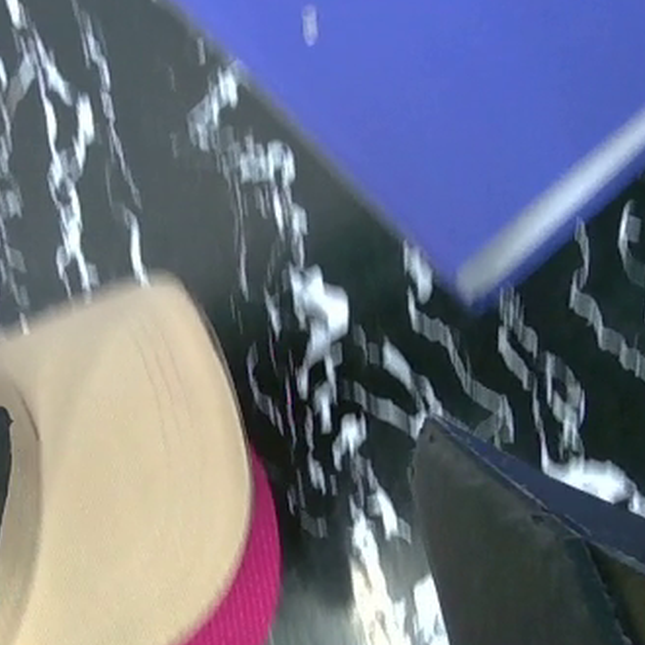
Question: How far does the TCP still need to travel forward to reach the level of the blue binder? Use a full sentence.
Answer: In the gripper's forward direction, the gap from the tips to the blue binder measures 178 millimetres.

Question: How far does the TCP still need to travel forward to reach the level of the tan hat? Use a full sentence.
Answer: In the gripper's forward direction, the gap from the tips to the tan hat measures 34 millimetres.

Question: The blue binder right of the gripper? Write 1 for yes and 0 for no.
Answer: 1

